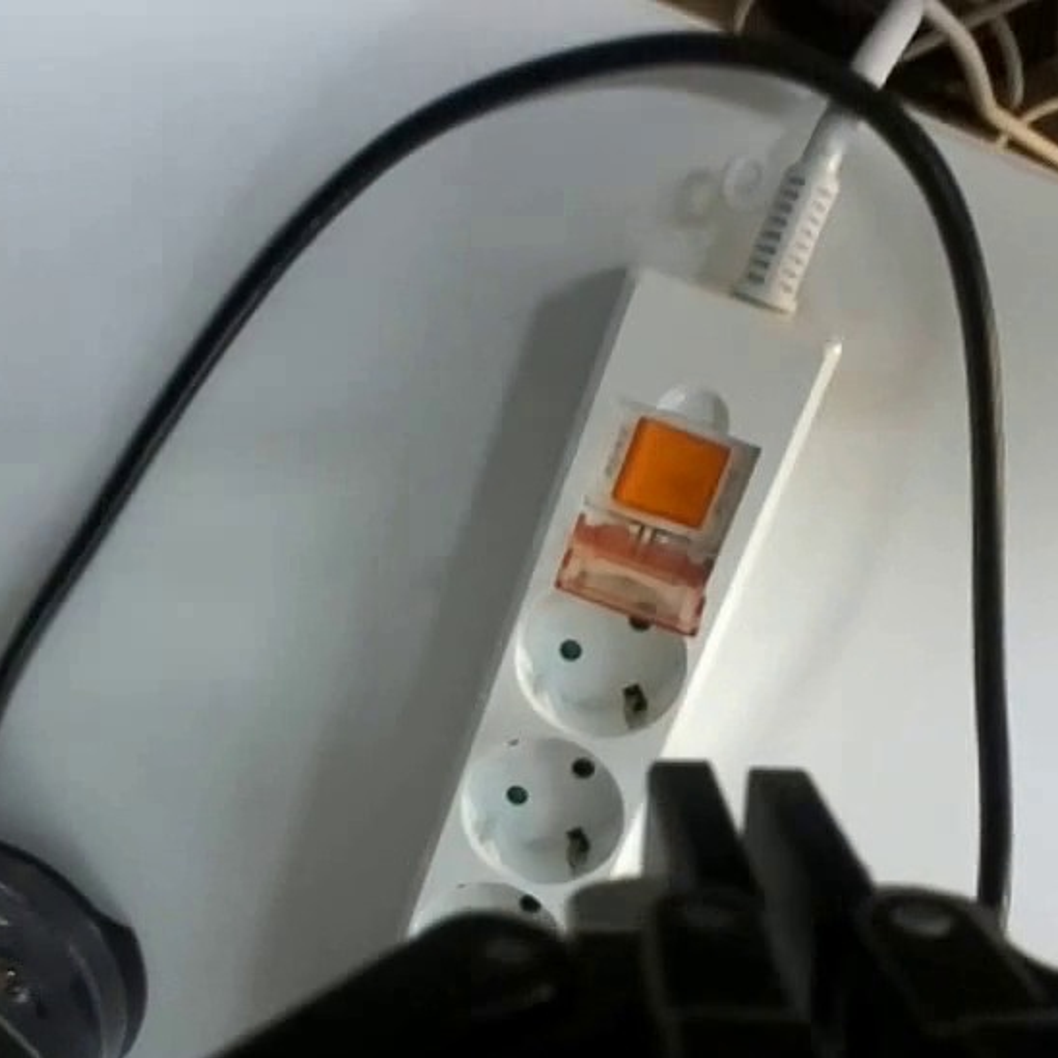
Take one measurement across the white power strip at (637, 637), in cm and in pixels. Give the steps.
Real size ~ 4.5 cm
Endpoints: (522, 596), (704, 661)
Size in pixels = sqrt((704 - 522)**2 + (661 - 596)**2) = 193 px
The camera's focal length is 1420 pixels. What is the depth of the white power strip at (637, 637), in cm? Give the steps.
Depth = focal length * real size / size in pixels = 1420 * 4.5 / 193 = 33.1 cm
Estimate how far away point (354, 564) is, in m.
0.379
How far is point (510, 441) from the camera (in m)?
0.360
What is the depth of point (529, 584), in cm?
33.1
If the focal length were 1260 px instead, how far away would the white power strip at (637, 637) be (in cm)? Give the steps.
Depth = focal length * real size / size in pixels = 1260 * 4.5 / 193 = 29.4 cm
